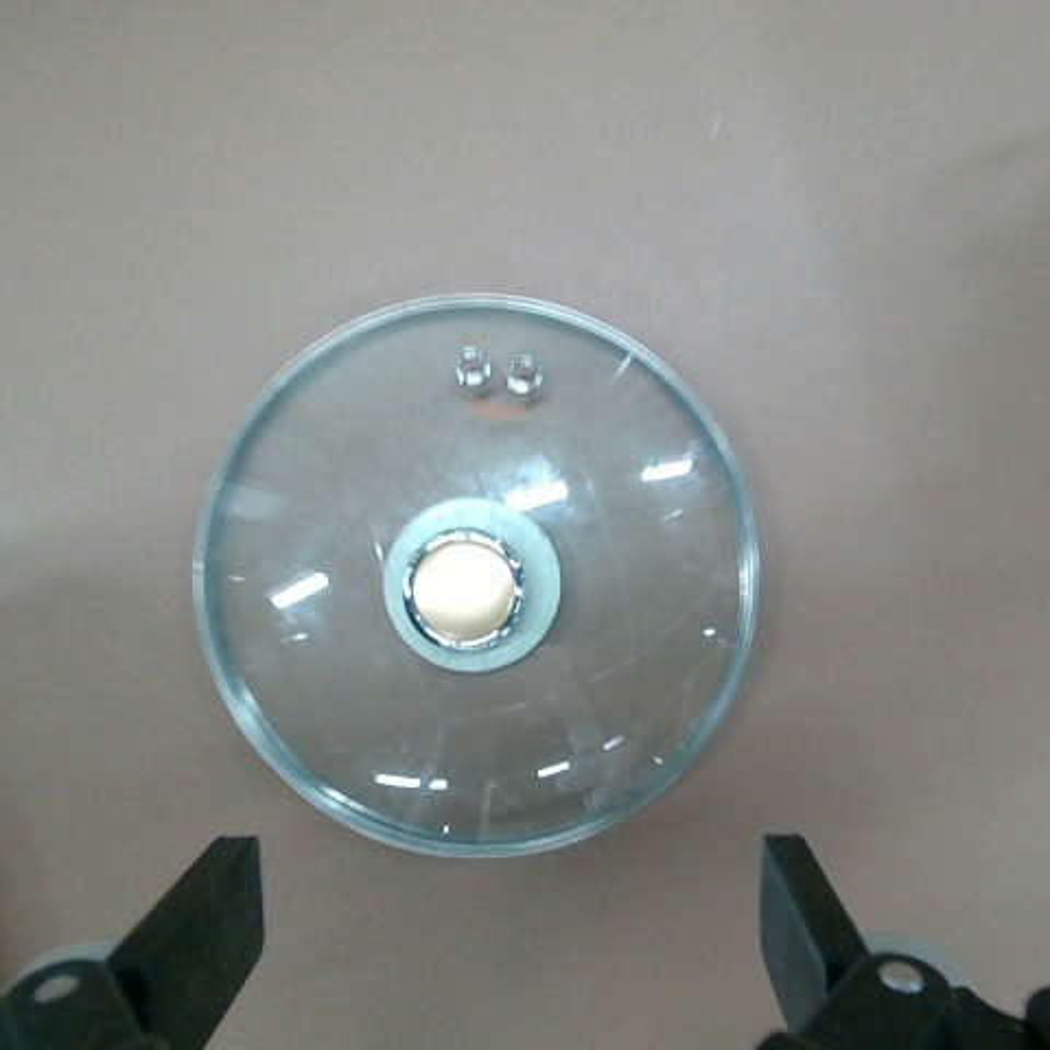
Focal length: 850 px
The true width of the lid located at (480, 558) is 24.2 cm.
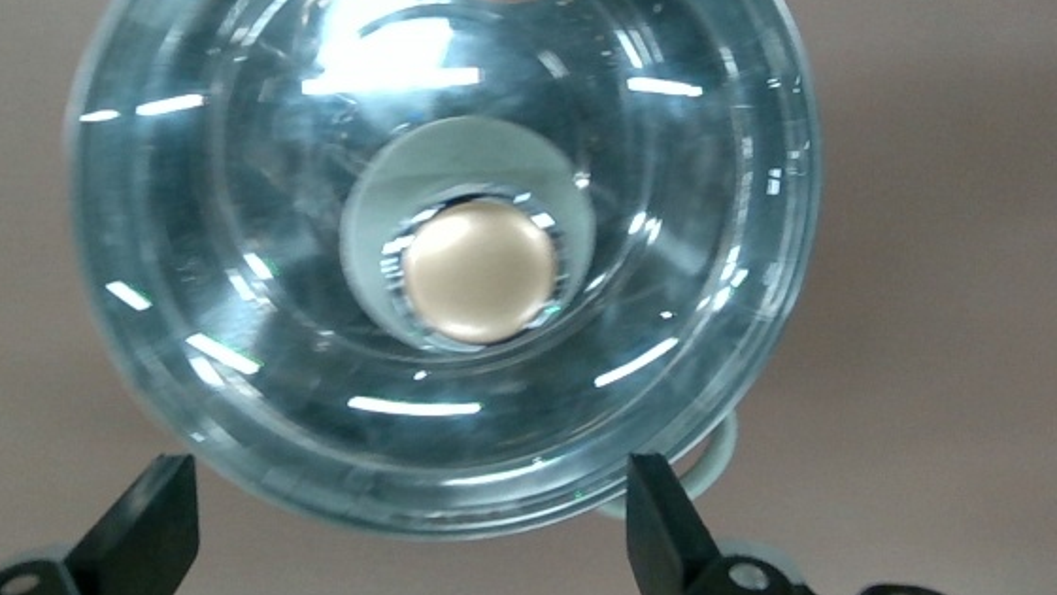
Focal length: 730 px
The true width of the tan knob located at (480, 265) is 3.7 cm.
